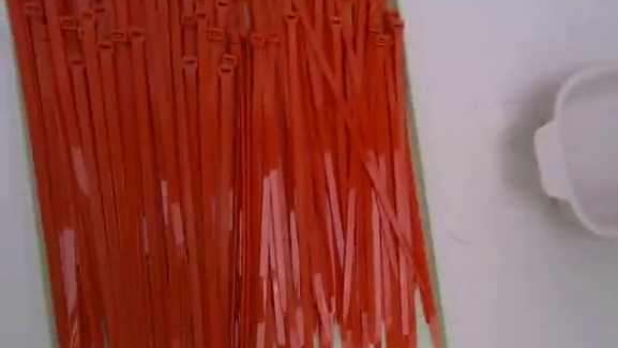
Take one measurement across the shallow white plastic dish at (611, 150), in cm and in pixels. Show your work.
Real span ≈ 14.7 cm
Edges: (610, 66), (610, 236)
Apparent span = 236 - 66 = 170 px
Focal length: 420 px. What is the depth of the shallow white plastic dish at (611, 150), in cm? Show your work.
Depth = focal length * real span / apparent span = 420 * 14.7 / 170 = 36.3 cm
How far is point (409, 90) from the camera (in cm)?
32.9
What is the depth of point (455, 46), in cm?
35.6
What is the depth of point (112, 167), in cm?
26.2
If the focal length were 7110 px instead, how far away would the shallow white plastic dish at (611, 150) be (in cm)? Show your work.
Depth = focal length * real span / apparent span = 7110 * 14.7 / 170 = 614.8 cm
